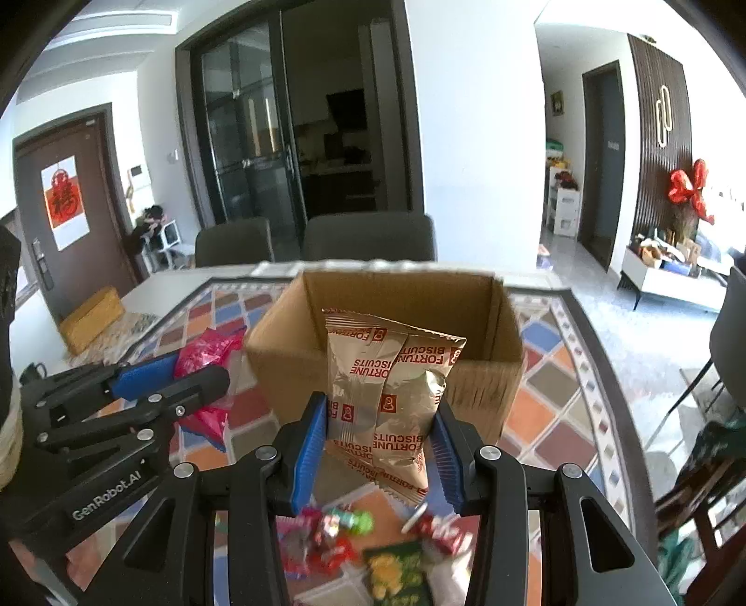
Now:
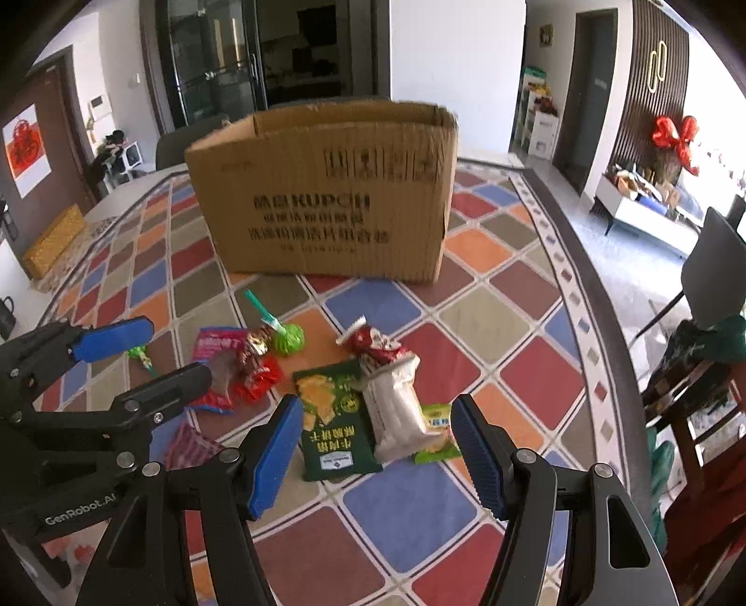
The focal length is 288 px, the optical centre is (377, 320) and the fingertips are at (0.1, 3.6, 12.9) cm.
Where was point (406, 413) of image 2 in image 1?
[461, 592]
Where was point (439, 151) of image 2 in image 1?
[507, 387]
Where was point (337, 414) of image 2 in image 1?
[404, 586]
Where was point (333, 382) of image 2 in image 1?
[400, 561]
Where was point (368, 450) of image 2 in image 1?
out of view
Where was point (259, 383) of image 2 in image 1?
[333, 560]
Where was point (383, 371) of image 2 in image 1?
[444, 561]
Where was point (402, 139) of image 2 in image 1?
[474, 380]
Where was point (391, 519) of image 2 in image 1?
out of view
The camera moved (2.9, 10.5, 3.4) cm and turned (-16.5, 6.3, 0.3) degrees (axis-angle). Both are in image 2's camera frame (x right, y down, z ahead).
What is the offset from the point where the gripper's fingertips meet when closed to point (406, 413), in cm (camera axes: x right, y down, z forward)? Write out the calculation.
Match in image 1: (461, 592)
Lens distortion: too large to triangulate
Depth ≈ 16.5 cm
Right of the camera ≈ 1.7 cm
Down from the camera ≈ 5.5 cm
Offset = (right, down, depth) - fingertips = (1.7, 5.5, 16.5) - (0.1, 3.6, 12.9) = (1.6, 1.9, 3.6) cm
If I closed now, would that point be between the fingertips? no
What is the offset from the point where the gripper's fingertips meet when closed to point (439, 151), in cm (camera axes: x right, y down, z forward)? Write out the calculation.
Match in image 1: (507, 387)
Lens distortion: too large to triangulate
Depth ≈ 16.7 cm
Right of the camera ≈ 4.2 cm
Down from the camera ≈ -11.5 cm
Offset = (right, down, depth) - fingertips = (4.2, -11.5, 16.7) - (0.1, 3.6, 12.9) = (4.1, -15.1, 3.8) cm
If I closed now, would that point be between the fingertips? no
